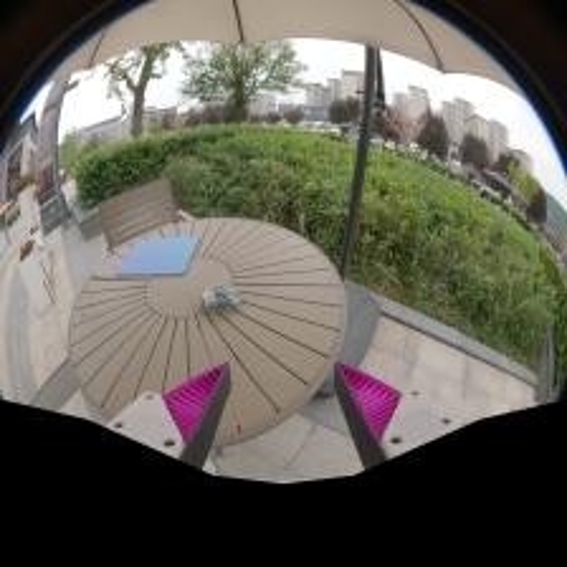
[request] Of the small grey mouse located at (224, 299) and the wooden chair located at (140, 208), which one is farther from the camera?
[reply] wooden chair
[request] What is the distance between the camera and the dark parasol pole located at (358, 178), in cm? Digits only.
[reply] 86.3
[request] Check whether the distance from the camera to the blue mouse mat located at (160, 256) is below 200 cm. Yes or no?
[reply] yes
